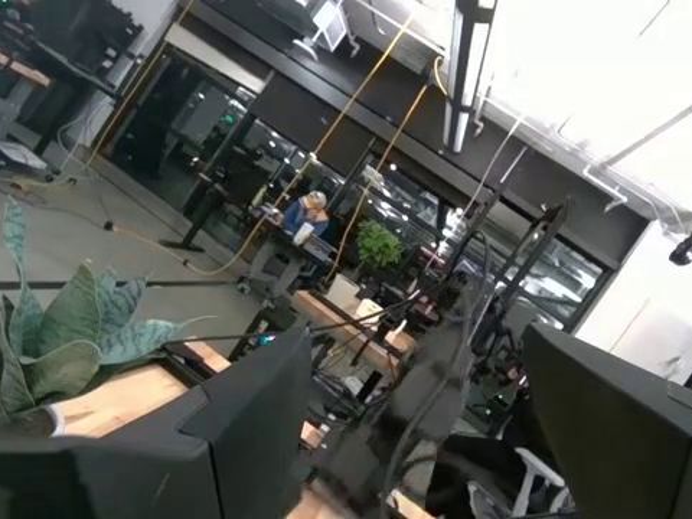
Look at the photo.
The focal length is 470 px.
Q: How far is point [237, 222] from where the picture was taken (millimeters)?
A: About 4784mm.
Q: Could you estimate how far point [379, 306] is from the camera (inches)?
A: About 94in.
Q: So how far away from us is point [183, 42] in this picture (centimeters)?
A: About 497cm.
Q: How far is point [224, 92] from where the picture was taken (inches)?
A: About 192in.
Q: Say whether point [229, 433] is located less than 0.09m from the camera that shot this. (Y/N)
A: Y.
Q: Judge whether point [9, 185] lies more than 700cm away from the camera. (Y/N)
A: N.
